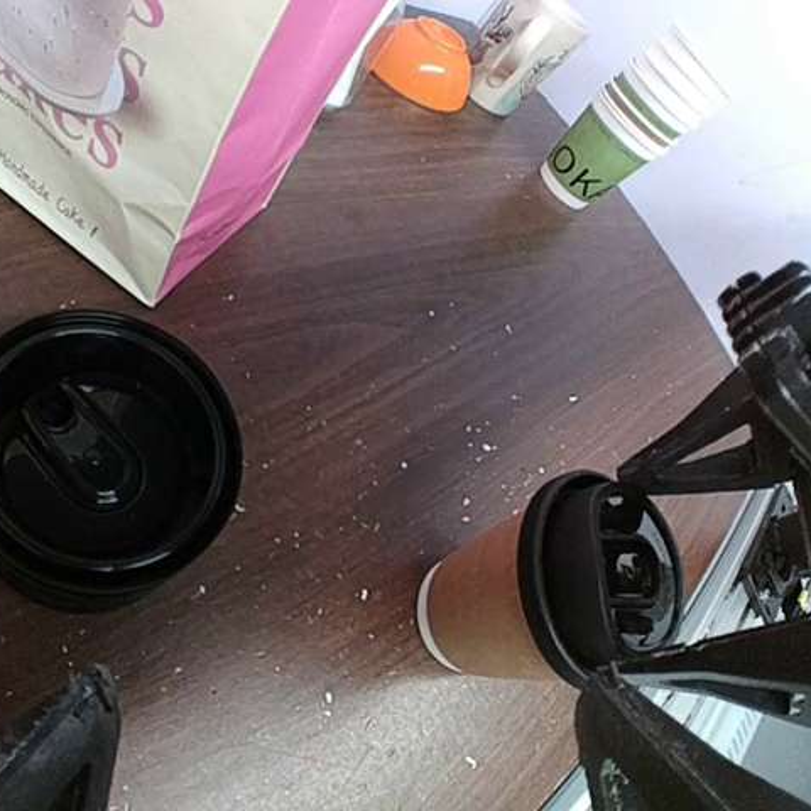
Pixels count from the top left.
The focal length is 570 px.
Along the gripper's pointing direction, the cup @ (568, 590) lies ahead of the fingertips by 0.072 metres.
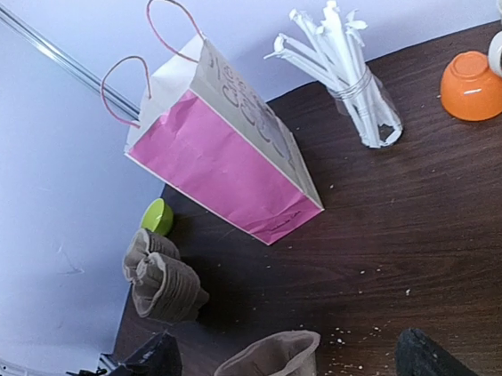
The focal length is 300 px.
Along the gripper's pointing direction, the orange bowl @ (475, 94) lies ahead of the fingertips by 0.294 metres.
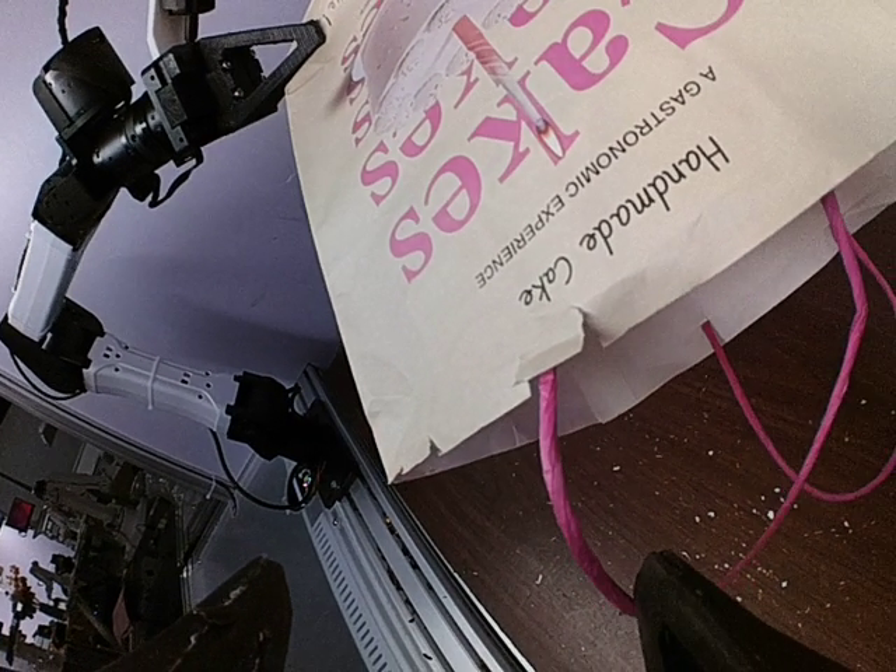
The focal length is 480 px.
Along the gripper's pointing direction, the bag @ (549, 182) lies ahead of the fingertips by 0.043 metres.
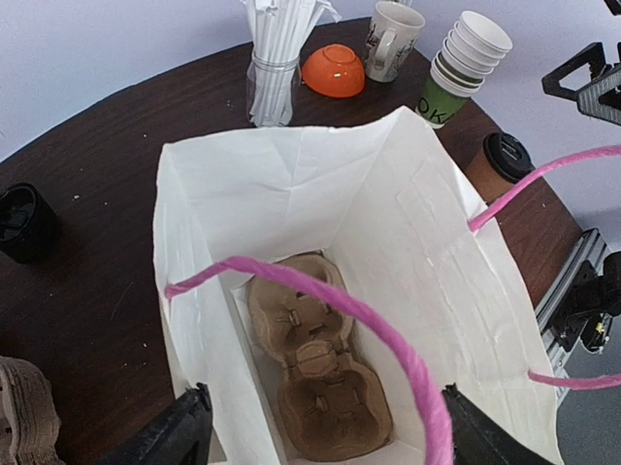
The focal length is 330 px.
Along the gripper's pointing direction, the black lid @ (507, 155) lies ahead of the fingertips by 0.354 metres.
